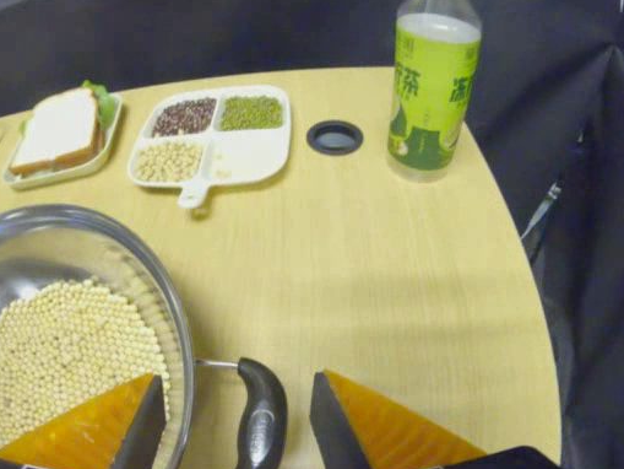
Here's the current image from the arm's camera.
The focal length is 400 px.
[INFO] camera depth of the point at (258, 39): 0.548 meters
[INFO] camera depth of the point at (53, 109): 0.399 meters
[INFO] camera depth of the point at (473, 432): 0.220 meters
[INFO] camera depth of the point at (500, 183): 0.839 meters
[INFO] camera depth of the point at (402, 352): 0.259 meters
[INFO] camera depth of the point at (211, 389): 0.244 meters
